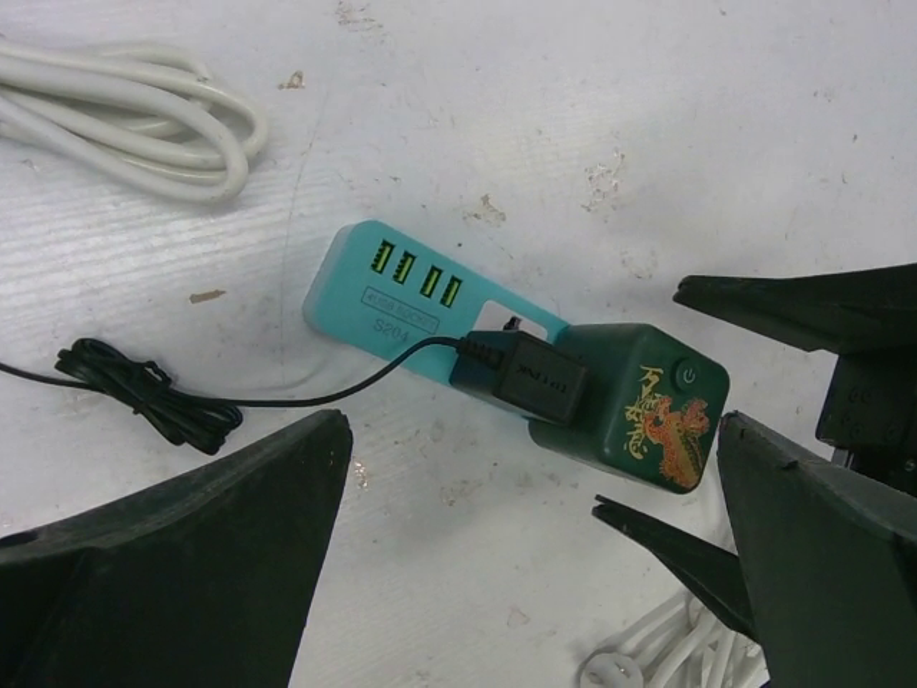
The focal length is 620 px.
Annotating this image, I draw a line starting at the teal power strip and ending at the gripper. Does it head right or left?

Right.

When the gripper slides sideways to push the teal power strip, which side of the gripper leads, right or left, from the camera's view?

Left.

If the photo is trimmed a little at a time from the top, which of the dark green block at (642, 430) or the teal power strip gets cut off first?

The teal power strip.

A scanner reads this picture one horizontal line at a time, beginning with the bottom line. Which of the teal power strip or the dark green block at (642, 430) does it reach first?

The dark green block.

